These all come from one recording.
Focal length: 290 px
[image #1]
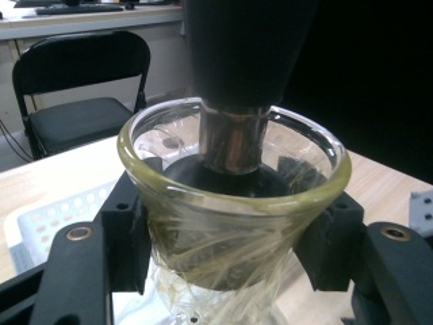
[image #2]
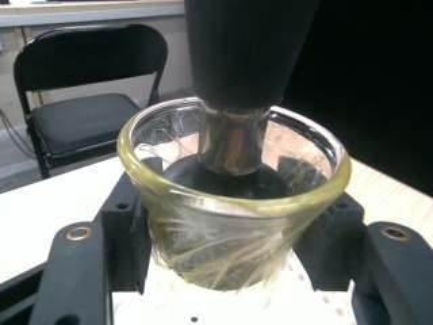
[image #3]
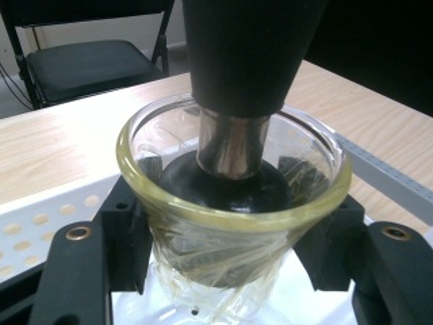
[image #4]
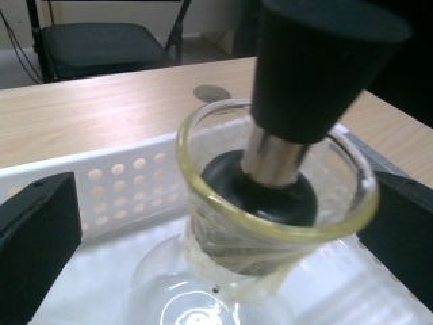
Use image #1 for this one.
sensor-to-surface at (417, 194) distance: 25.3 cm.
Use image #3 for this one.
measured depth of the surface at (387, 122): 38.5 cm.
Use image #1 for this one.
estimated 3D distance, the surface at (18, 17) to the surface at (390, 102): 148.3 cm.
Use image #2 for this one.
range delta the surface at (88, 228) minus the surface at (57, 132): -84.3 cm.
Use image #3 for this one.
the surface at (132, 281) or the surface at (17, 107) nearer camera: The surface at (132, 281).
